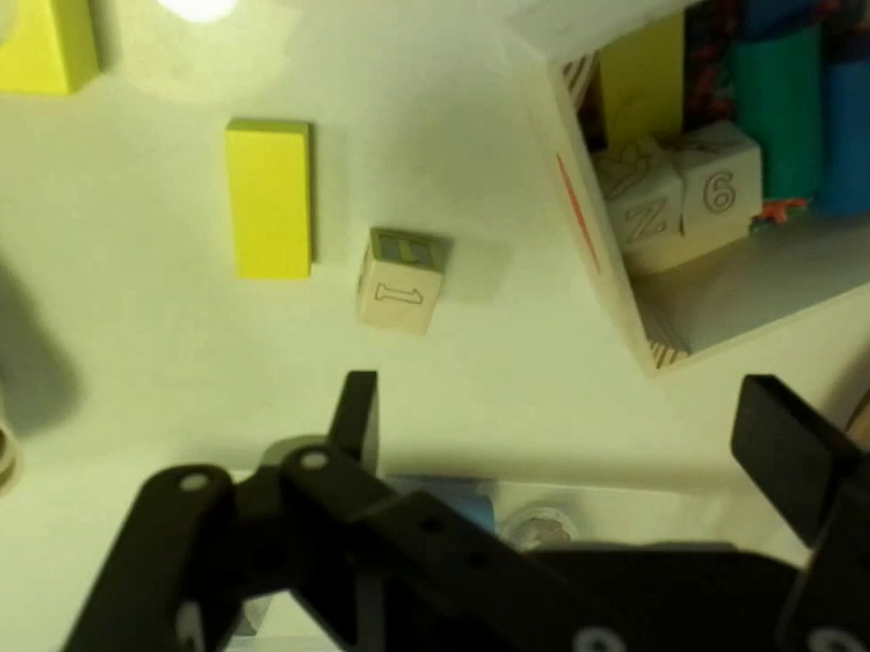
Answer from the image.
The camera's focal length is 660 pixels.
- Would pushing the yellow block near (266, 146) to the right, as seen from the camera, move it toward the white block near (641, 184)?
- yes
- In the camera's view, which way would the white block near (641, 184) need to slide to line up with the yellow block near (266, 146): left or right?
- left
